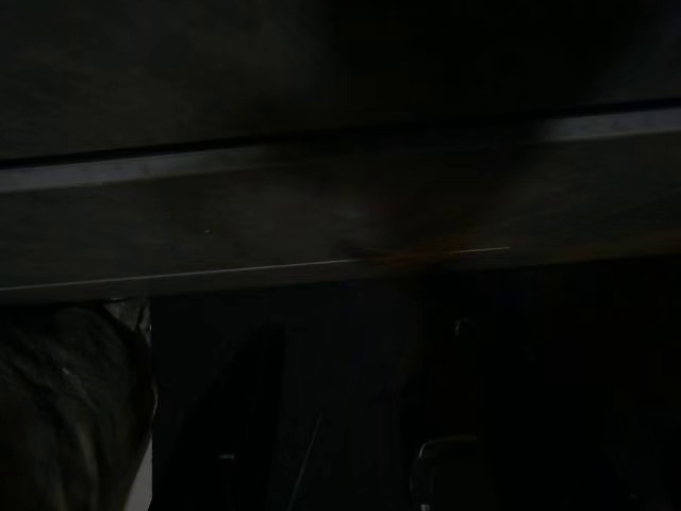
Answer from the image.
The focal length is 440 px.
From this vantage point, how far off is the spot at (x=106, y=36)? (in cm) The depth is 7.0 cm.
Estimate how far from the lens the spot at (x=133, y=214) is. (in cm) Approximately 14.6 cm.
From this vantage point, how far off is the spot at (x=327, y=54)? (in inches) Estimated at 3.1 in.
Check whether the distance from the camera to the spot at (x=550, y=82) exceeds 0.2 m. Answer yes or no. No
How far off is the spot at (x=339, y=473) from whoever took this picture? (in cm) Somewhere near 65.7 cm.
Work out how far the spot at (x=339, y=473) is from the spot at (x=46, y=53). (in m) Looks like 0.693 m.
